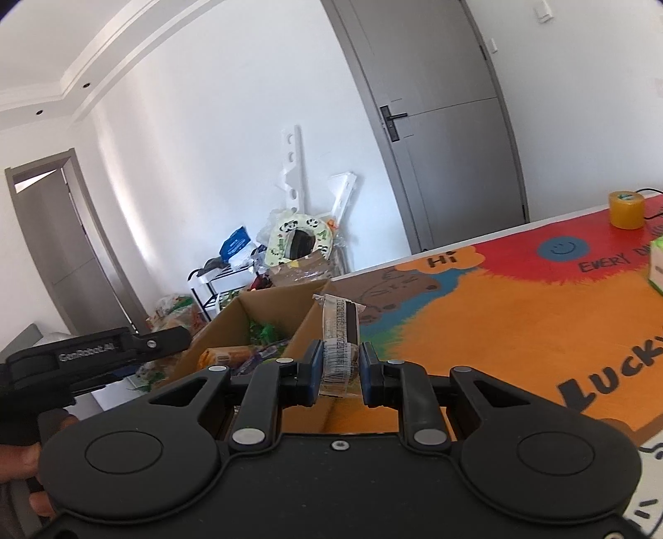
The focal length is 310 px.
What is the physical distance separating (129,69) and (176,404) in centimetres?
275.3

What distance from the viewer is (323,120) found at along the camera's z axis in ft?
5.629

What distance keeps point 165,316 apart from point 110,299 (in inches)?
23.94

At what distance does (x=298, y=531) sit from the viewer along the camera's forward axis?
0.110 ft

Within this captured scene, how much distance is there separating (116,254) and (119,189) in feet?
1.858

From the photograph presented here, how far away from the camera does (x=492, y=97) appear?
4.923 feet

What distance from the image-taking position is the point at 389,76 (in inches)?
61.14

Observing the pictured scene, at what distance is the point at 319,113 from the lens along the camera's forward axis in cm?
169.9

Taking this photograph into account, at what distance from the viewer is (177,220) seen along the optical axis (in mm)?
2127

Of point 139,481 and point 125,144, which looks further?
point 125,144

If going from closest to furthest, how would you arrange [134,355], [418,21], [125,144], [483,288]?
[134,355]
[483,288]
[418,21]
[125,144]

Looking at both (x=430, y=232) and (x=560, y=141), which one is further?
(x=430, y=232)

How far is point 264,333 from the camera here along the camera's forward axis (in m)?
0.389

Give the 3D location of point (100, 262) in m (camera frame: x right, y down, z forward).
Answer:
(-2.104, -0.098, 2.101)

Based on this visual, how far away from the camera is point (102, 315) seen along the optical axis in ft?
6.852

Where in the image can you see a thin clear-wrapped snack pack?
(340, 332)

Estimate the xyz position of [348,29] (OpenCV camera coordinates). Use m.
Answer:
(0.043, -1.467, 1.440)

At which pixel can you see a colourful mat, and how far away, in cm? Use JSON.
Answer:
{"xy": [518, 315], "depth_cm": 32.4}

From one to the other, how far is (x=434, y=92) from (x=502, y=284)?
162.8 centimetres
